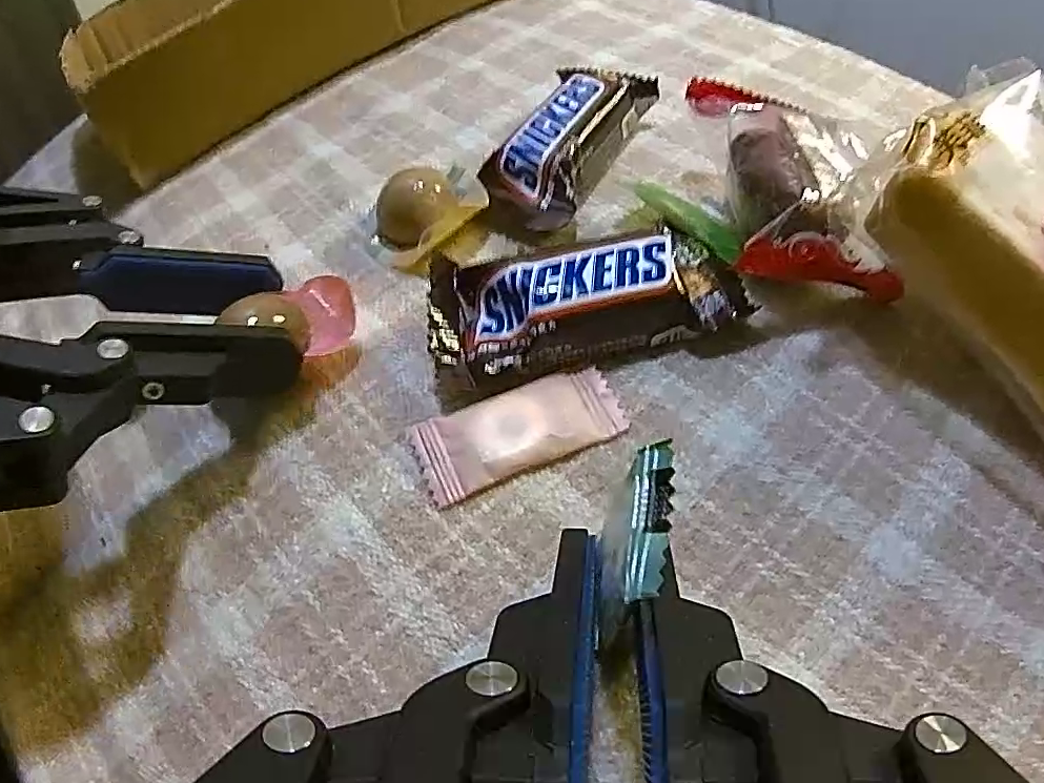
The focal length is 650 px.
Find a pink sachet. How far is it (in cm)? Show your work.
Location: (538, 423)
Edge pixels: (422, 469), (611, 391)
Span in pixels = sqrt((611 - 422)**2 + (469 - 391)**2) = 204 px
Real span ~ 4.9 cm
Distance from the camera = focal length * real span / span in pixels = 650 * 4.9 / 204 = 15.6 cm
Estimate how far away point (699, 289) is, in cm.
16.0
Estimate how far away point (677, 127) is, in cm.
22.0
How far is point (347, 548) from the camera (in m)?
0.136
